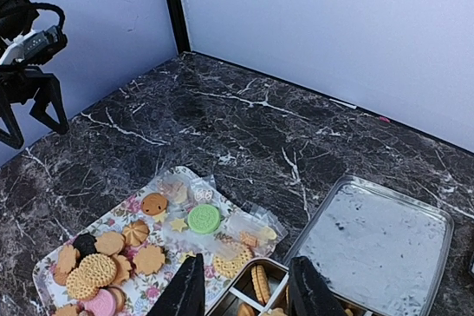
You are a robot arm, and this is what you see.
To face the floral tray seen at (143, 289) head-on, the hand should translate 0.126 metres to the left and 0.234 metres down.
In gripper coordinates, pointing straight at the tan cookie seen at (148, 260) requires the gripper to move down.
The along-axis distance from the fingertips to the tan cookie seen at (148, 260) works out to 0.156 metres.
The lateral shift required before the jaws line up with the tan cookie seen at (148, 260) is 0.121 metres to the left.
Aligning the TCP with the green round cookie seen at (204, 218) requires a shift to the left.
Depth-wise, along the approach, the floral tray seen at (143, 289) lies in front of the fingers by 0.126 metres.
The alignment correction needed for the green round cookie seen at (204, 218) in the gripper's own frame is 0.056 metres to the left and 0.196 metres down.
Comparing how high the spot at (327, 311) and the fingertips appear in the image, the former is lower.
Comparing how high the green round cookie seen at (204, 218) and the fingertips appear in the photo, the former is higher.
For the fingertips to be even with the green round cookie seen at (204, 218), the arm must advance 0.223 metres.
